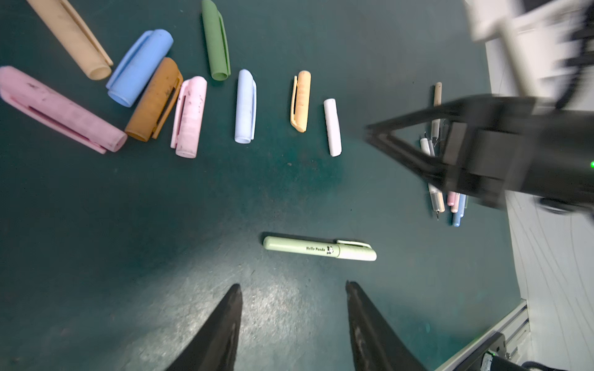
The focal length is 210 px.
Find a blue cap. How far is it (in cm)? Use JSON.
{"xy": [131, 76], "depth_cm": 13.5}
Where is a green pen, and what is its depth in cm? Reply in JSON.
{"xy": [353, 250], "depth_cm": 22.0}
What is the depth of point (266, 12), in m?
0.209
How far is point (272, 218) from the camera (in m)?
0.188
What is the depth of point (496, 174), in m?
0.126
